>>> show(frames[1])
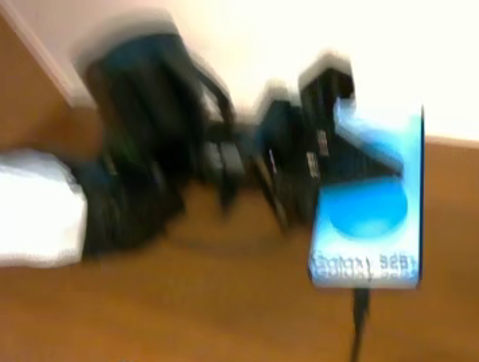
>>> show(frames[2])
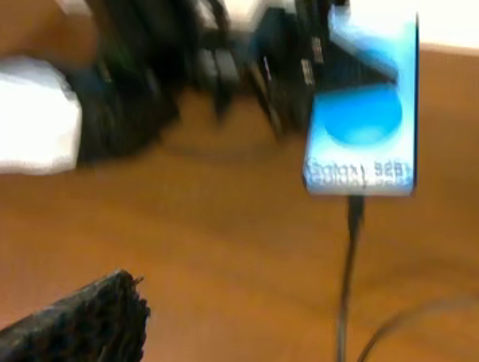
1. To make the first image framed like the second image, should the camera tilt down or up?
down
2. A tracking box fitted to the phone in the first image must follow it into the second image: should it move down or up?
up
